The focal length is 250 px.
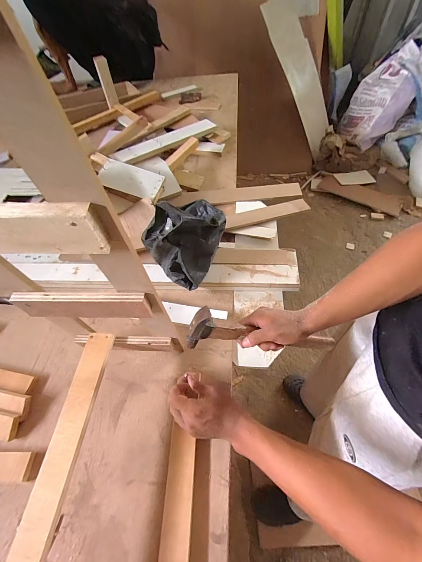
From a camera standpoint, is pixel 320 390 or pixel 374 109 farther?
pixel 374 109

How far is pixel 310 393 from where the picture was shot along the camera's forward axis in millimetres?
1031

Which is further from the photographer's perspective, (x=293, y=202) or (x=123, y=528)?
(x=293, y=202)

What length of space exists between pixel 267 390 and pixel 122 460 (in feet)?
2.811

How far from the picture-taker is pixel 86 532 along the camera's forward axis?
41.6 centimetres

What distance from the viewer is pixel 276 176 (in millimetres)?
2008

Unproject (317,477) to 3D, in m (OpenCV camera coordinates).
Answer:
(0.136, 0.252, 0.325)

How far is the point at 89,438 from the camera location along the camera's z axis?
48.7 centimetres

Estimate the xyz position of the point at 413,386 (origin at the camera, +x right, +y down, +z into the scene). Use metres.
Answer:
(0.321, 0.168, 0.405)

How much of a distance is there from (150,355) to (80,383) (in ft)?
0.496

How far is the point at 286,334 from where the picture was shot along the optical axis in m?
0.424

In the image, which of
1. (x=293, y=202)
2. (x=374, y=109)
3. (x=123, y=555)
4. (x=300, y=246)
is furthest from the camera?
(x=374, y=109)

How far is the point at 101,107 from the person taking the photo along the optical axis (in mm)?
1107

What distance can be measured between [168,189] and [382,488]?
768 mm

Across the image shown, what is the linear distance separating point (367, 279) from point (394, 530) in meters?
0.300

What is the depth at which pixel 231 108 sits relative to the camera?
1.179 m

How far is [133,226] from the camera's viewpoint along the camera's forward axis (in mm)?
718

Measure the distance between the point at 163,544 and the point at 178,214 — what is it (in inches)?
21.05

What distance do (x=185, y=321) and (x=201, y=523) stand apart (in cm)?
34.5

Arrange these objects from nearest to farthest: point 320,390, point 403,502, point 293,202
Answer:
point 403,502 < point 293,202 < point 320,390

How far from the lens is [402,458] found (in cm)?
43.0

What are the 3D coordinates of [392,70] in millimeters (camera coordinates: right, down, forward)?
(1379, -1600, 1935)

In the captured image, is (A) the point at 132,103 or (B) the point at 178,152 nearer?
(B) the point at 178,152
